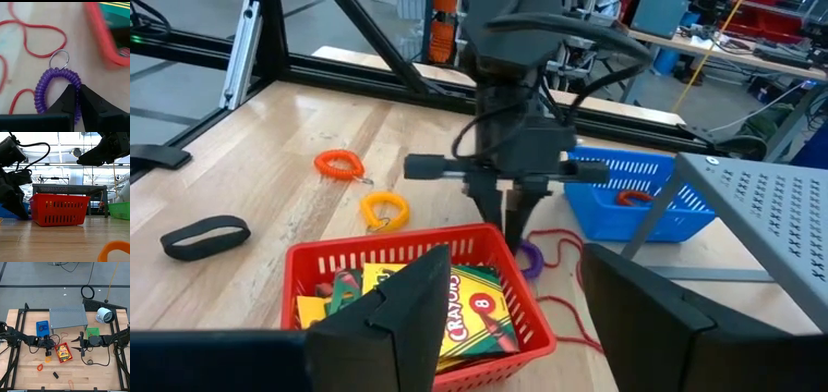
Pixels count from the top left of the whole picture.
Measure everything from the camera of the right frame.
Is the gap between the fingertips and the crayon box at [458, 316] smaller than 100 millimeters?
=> nope
